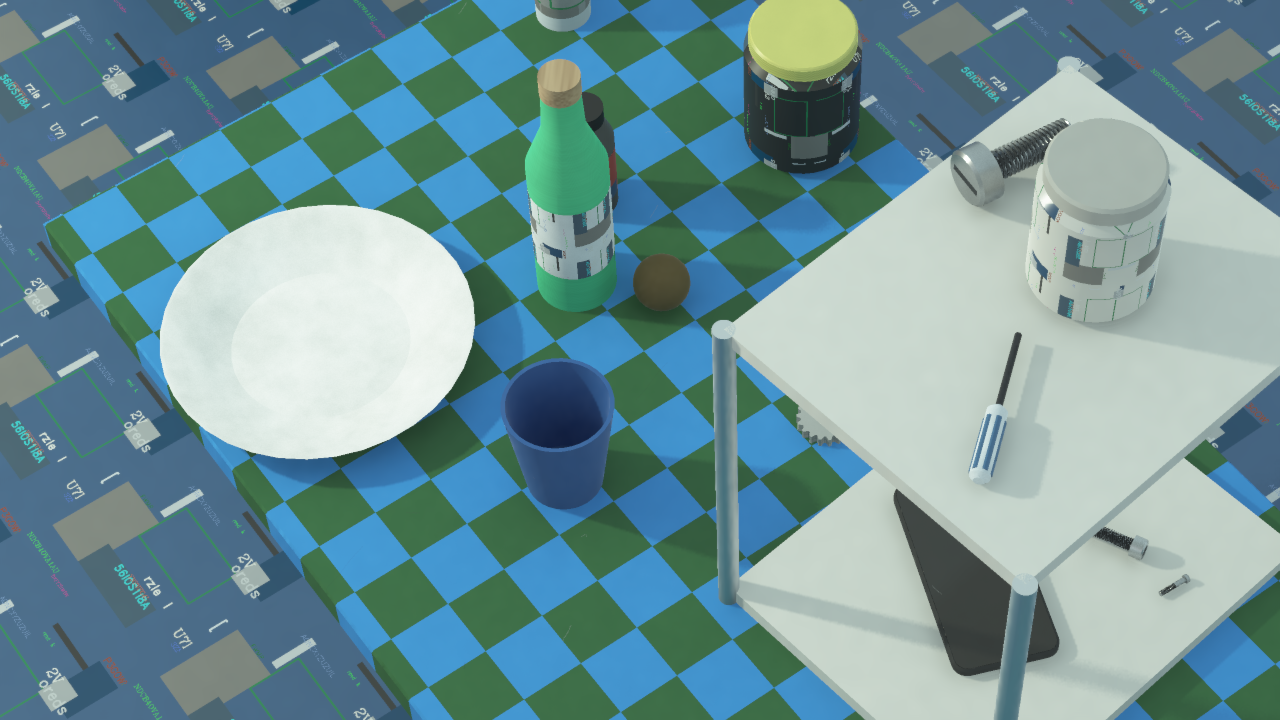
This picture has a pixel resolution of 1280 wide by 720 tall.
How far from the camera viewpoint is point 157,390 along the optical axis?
2.874 meters

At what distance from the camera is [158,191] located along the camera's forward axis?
2.179 m

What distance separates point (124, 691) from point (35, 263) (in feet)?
1.773

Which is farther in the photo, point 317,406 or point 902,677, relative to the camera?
point 317,406

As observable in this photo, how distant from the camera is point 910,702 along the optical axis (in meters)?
1.879

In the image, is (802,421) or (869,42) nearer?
(802,421)

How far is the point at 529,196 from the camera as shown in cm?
201.6

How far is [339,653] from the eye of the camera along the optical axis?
268.5cm

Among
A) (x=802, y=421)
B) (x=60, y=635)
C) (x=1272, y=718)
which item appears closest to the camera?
(x=1272, y=718)

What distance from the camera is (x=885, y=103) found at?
3.065 m

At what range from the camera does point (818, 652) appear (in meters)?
1.904

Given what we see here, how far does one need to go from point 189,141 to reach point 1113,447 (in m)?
1.653

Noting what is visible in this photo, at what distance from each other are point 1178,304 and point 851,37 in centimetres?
47.3

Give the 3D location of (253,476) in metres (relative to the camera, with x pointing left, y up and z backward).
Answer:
(0.278, -0.084, -2.020)

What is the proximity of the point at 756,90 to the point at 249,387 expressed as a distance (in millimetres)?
438

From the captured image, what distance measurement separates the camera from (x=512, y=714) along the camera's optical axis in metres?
1.899

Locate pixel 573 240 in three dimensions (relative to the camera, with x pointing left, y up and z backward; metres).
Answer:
(0.048, 0.086, -2.026)
